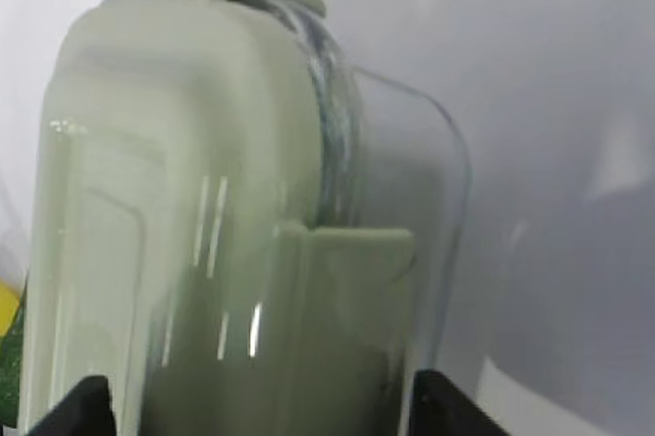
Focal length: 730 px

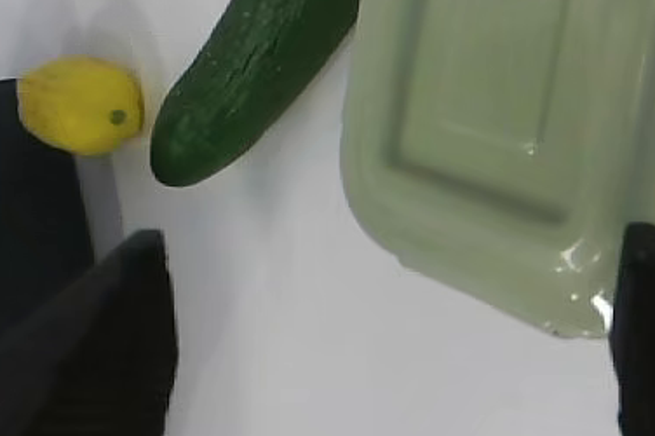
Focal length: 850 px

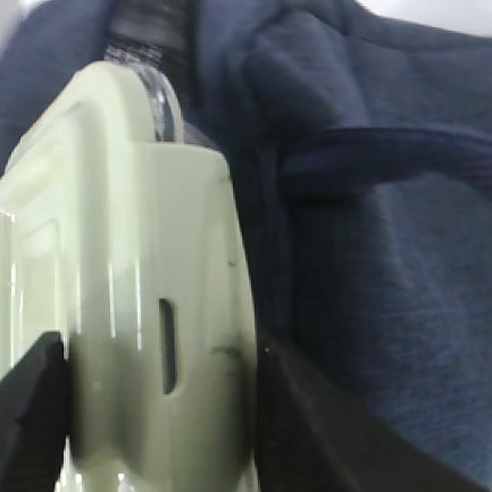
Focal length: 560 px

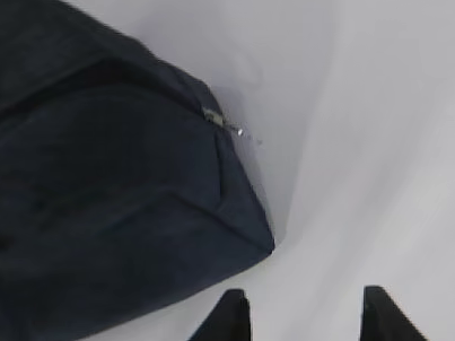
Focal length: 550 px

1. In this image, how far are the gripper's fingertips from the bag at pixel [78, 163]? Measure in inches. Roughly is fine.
~6 inches
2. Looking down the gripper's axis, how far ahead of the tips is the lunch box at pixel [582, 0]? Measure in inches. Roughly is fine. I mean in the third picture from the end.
~3 inches
